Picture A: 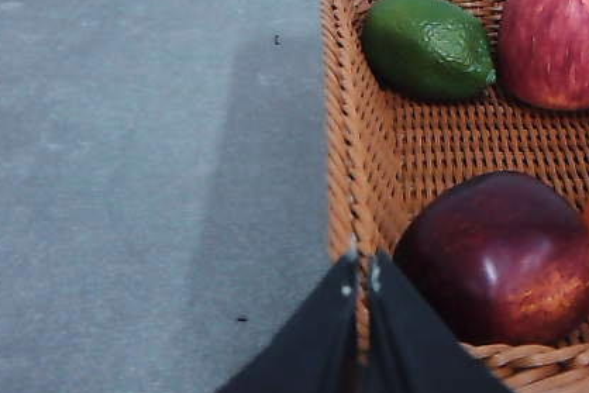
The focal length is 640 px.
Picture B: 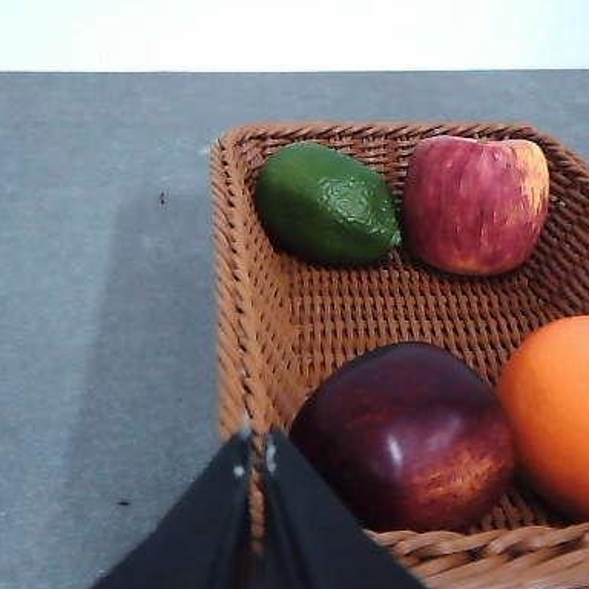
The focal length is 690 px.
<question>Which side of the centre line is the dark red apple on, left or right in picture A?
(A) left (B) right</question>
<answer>(B)</answer>
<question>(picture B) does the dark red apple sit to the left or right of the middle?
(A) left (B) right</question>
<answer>(B)</answer>
